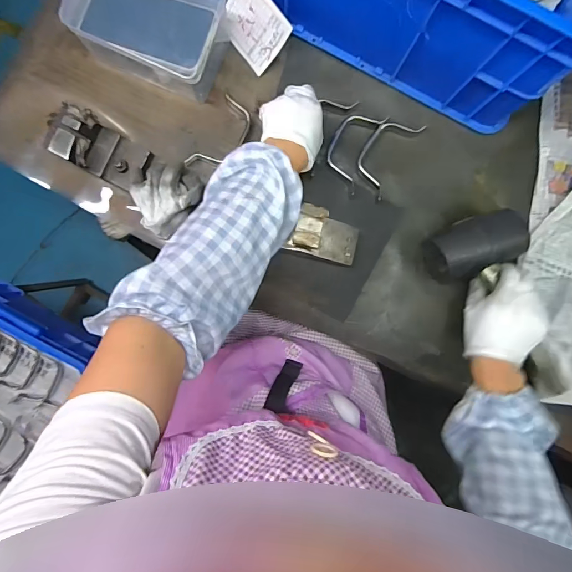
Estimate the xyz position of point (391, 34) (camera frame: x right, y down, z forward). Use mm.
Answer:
(140, -336, 521)

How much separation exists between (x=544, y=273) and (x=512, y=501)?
12.46 inches

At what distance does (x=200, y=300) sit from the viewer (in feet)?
1.206

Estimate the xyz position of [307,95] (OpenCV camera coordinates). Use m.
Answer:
(0.027, -0.235, 0.482)

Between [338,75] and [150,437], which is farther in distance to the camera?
[338,75]

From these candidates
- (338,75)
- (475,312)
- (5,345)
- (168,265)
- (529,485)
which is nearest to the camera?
(168,265)

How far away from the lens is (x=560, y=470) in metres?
1.054

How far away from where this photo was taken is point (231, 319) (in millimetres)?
384

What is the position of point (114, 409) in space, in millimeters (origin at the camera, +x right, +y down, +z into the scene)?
(-118, 85, 269)

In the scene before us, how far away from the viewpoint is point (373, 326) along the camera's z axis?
0.556 meters

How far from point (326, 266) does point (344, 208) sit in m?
0.085

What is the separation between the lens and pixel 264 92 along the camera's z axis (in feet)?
1.795

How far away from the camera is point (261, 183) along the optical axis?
1.370 feet

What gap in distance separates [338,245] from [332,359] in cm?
18.3

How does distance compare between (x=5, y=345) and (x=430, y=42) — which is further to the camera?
(x=5, y=345)

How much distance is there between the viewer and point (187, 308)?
0.340 metres

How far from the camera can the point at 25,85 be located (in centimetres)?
53.4

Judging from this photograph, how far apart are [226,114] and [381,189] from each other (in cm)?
24.1

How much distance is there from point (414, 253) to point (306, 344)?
7.94 inches

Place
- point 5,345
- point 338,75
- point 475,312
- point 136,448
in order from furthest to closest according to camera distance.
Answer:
point 5,345, point 338,75, point 475,312, point 136,448

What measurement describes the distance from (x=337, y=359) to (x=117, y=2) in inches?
21.85

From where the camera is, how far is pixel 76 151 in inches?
18.83

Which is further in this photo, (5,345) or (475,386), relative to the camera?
(5,345)
